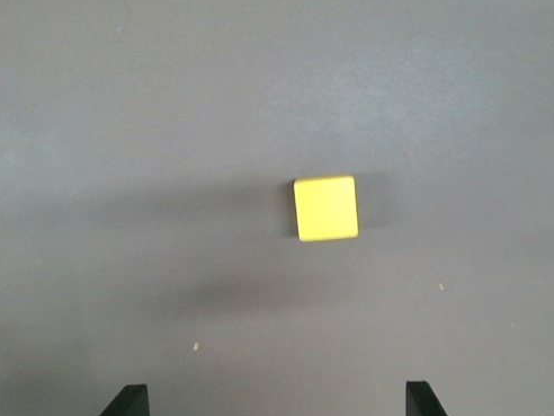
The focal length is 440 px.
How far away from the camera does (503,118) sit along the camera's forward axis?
1.258ft

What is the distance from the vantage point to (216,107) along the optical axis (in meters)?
0.404

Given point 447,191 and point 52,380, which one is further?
point 52,380

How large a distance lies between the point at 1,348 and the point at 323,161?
376 millimetres

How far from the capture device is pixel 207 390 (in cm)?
44.1

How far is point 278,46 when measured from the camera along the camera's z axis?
1.289 feet

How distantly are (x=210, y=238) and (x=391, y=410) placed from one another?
10.00 inches

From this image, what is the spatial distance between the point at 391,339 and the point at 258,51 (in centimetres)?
29.9

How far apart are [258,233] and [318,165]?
0.086m

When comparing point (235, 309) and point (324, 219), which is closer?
point (324, 219)

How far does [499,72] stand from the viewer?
1.243ft

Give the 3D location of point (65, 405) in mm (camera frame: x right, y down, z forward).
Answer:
(-219, 206, 455)

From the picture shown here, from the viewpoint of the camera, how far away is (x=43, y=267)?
0.437 metres

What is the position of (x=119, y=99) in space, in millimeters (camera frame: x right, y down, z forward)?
(-142, -97, 410)

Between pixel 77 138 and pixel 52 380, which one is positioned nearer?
pixel 77 138

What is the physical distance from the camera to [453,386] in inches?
16.51

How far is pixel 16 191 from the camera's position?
16.90 inches
